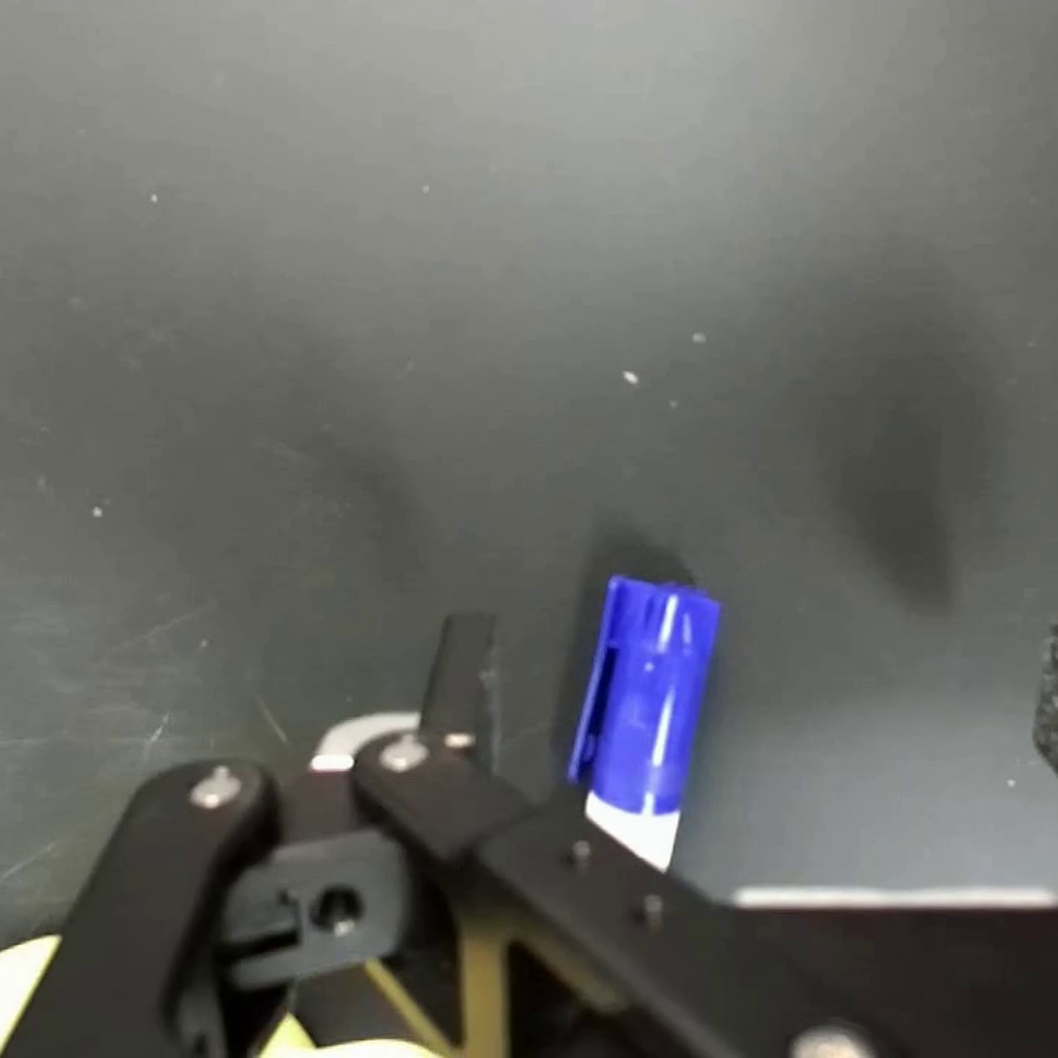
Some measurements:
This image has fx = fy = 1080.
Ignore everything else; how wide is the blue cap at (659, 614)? Maybe 0.8 inches.
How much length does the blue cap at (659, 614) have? Estimated 1.5 inches.
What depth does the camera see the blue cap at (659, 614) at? Somewhere near 7.0 inches.
